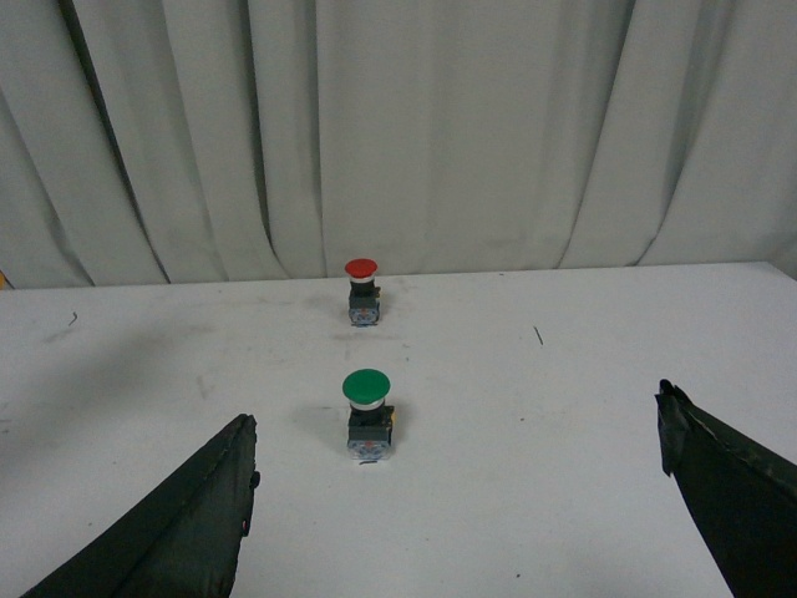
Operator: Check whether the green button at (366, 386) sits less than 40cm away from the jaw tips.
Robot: Yes
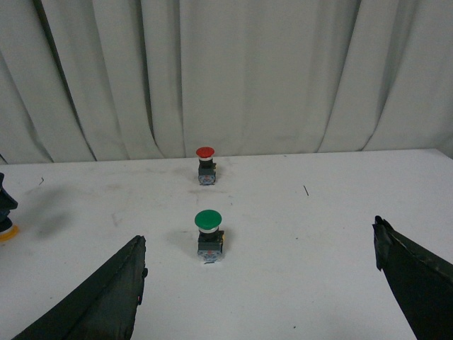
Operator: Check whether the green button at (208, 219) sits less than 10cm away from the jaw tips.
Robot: No
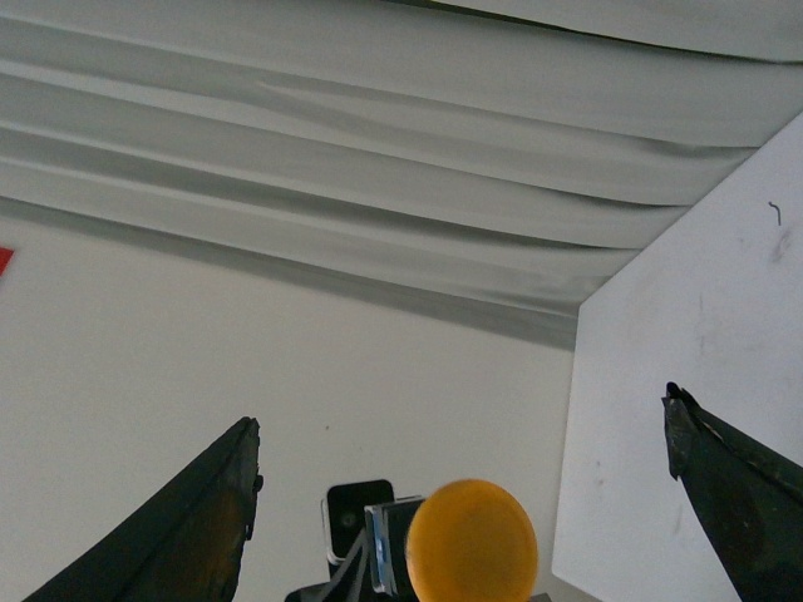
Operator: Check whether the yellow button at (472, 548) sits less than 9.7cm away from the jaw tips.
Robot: Yes
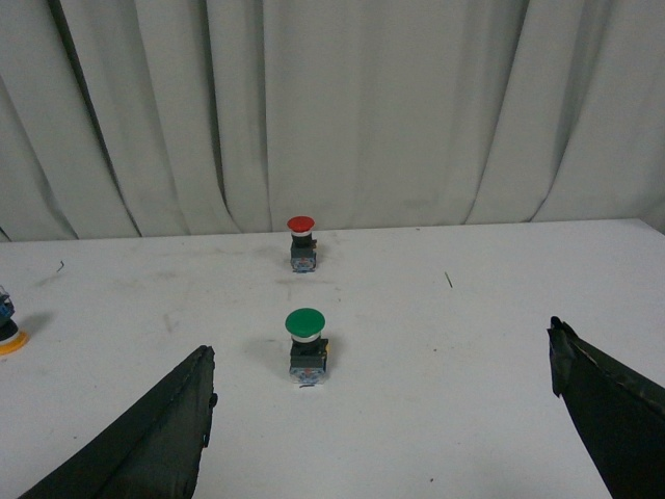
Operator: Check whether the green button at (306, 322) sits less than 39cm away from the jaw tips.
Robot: Yes
